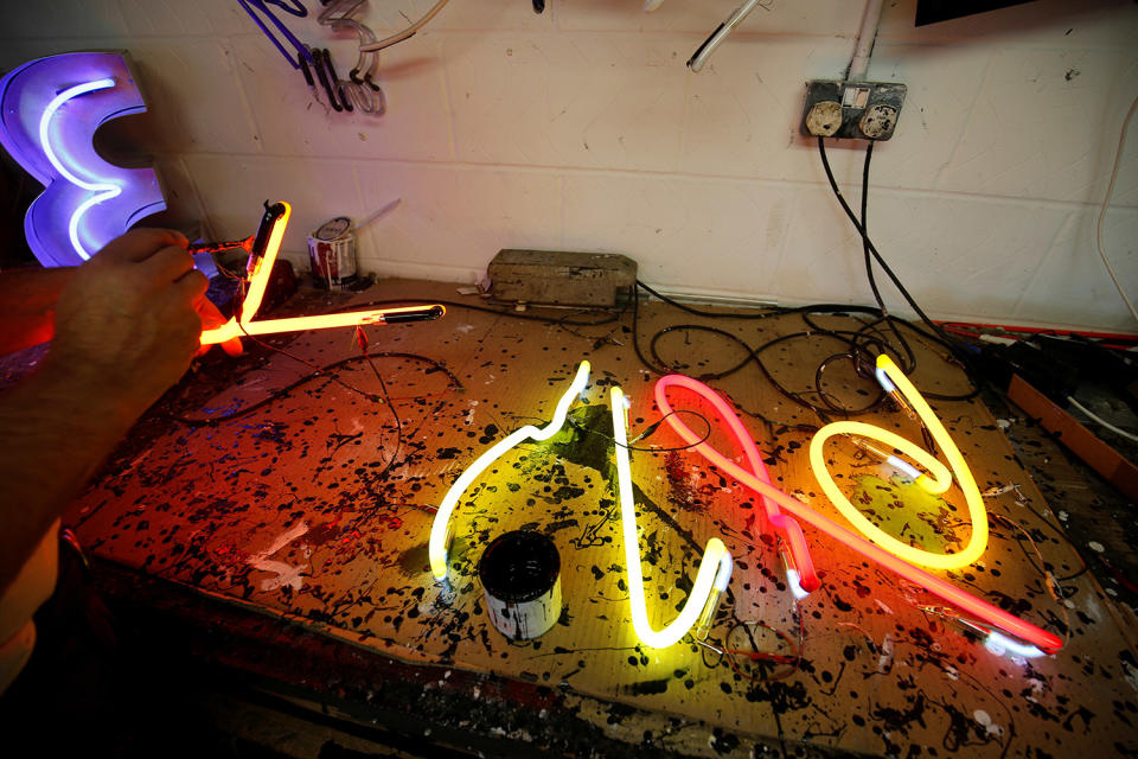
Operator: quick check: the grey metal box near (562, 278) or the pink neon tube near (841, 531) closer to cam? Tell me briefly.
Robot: The pink neon tube.
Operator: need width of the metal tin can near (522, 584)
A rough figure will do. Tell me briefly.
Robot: Best guess: 62mm.
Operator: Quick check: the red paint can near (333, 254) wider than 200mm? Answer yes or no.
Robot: No
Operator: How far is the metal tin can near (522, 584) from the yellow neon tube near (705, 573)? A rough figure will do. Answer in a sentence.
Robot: My estimate is 153mm.
